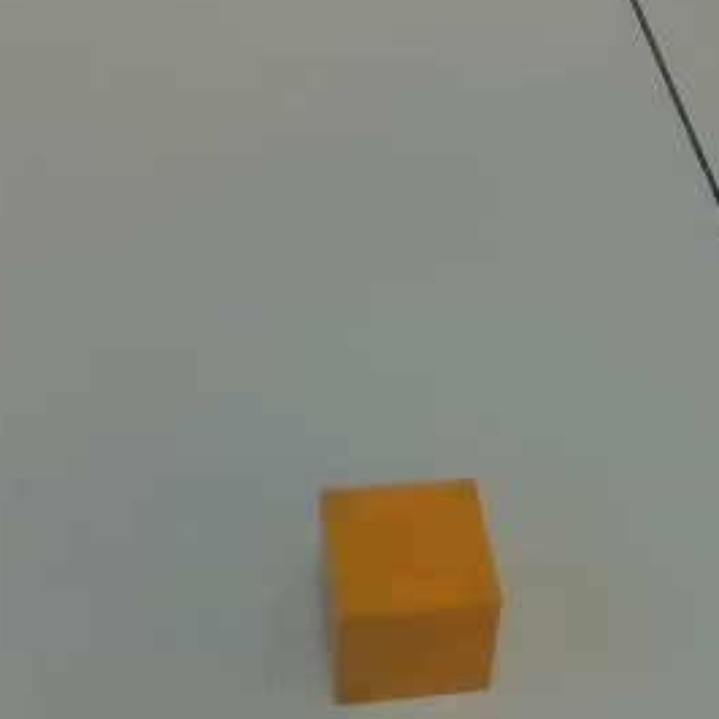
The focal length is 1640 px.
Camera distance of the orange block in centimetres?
The orange block is at a depth of 39.5 cm.
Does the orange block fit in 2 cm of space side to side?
Nope.
